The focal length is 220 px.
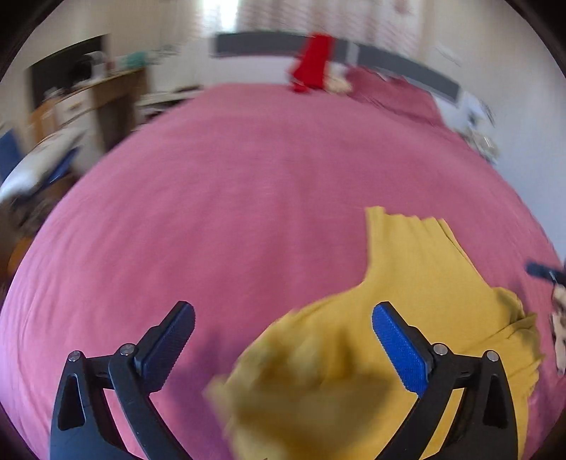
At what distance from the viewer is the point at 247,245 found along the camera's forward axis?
0.815 ft

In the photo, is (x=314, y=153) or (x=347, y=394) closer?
(x=347, y=394)

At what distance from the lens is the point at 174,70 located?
3.245ft

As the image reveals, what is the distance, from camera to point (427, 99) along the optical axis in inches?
36.01

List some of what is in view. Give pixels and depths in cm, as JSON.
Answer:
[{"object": "pink bedspread", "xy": [230, 212], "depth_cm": 28.4}, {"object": "yellow knit garment", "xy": [417, 283], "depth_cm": 20.8}]

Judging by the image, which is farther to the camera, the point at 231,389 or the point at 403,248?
the point at 403,248

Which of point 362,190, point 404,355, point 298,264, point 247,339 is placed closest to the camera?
point 404,355

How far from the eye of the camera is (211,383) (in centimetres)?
14.5

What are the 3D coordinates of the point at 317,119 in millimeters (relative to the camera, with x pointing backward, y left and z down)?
(-574, -107, -366)

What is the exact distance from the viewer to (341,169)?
37.3cm

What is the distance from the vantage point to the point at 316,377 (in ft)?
0.46

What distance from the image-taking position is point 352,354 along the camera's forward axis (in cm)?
15.5

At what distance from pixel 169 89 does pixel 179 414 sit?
5.512 feet

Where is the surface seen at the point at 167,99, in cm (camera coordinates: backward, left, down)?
(-101.6, 72.0, -89.8)

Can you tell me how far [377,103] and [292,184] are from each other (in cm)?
101.1

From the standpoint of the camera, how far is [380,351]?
0.509 feet

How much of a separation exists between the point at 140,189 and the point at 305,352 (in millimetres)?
359

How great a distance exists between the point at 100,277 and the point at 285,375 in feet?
0.80
